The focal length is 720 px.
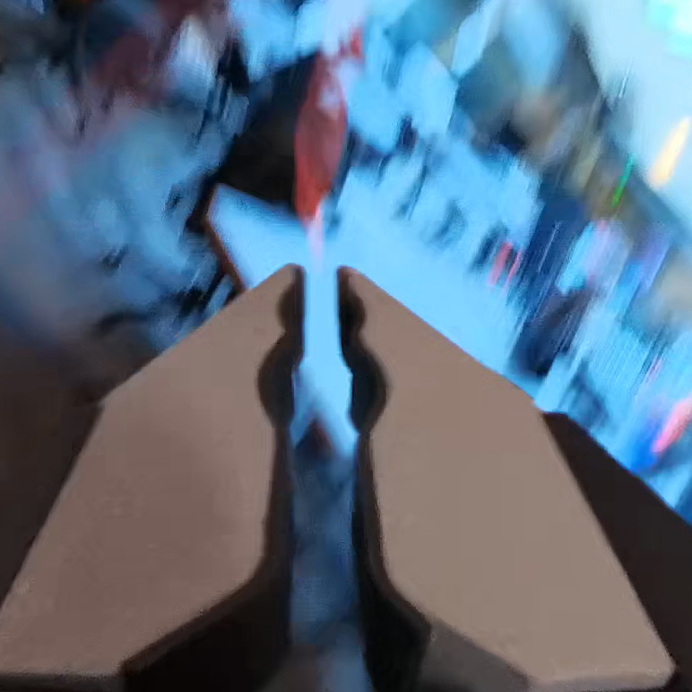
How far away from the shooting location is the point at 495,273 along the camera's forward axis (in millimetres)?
3848

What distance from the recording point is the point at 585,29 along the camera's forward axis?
173.41 inches

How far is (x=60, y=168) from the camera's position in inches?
110.89

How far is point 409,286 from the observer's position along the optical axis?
2.822m

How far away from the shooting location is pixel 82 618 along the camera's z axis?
2.67 inches

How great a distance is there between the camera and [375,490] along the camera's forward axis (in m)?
0.085

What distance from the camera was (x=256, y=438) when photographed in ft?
0.302

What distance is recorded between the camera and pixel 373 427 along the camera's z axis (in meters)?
0.099

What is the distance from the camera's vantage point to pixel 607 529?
8.0 centimetres
